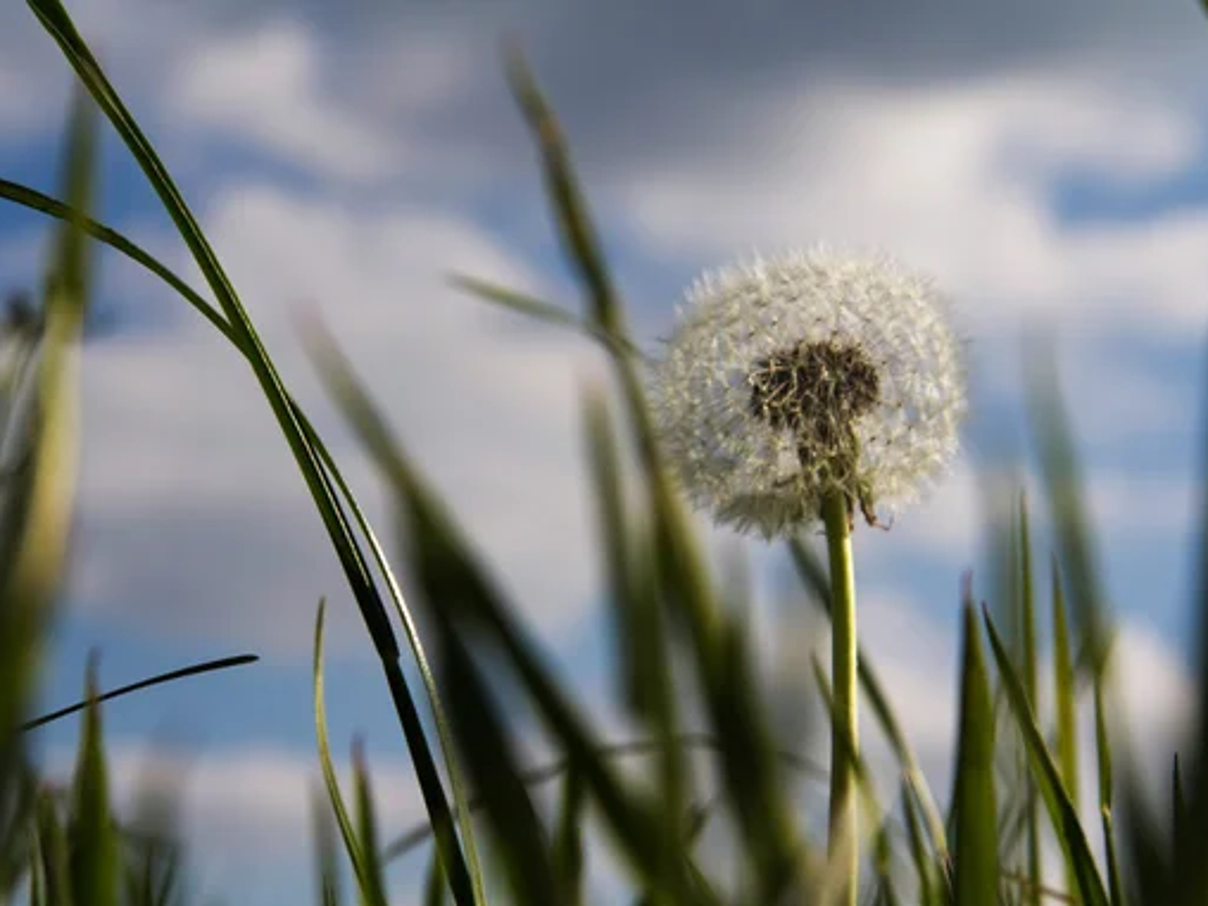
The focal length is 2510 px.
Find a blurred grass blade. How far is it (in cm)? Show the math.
Pixel: (638, 619)
Opposite edges: (590, 391), (681, 847)
Span in pixels = √((681 - 590)² + (847 - 391)²) = 465 px
Real span ≈ 7.0 cm
Depth = focal length · real span / span in pixels = 2510 · 7.0 / 465 = 37.8 cm
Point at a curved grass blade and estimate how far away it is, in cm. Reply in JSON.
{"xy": [519, 659], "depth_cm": 35.9}
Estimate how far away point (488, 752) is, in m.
0.350
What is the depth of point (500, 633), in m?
0.358
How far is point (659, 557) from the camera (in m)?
0.388
